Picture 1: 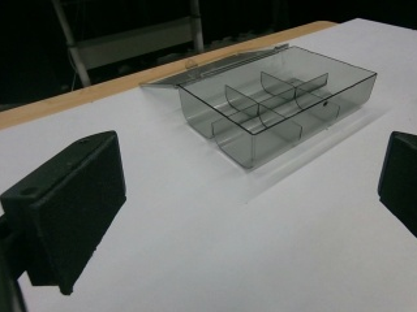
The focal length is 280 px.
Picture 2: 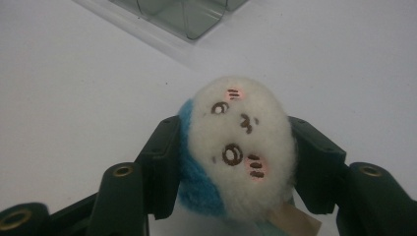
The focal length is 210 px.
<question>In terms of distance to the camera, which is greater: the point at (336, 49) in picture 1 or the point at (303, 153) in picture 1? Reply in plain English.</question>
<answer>The point at (336, 49) in picture 1, by depth.</answer>
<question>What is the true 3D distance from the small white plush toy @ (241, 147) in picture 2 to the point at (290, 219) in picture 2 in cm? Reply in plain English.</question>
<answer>Around 2.9 centimeters, point to point.</answer>
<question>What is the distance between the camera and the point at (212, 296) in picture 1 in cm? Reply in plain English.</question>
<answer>Close to 17.2 centimeters.</answer>
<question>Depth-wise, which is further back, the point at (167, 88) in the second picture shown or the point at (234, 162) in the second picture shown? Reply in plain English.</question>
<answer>The point at (167, 88) in the second picture shown is further.</answer>
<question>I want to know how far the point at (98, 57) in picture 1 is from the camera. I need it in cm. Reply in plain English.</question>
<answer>About 169.9 centimeters from the camera.</answer>
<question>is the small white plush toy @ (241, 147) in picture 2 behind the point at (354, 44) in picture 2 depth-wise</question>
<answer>no</answer>
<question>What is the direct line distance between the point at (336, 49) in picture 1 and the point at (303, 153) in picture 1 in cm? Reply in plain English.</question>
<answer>Around 33.2 centimeters.</answer>
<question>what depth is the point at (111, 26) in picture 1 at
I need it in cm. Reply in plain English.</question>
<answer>It's about 195.3 centimeters away.</answer>
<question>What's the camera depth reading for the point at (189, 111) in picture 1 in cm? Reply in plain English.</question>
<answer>Maybe 30.9 centimeters.</answer>
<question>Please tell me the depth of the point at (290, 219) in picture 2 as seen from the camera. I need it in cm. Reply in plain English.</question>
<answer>The depth is 7.2 centimeters.</answer>
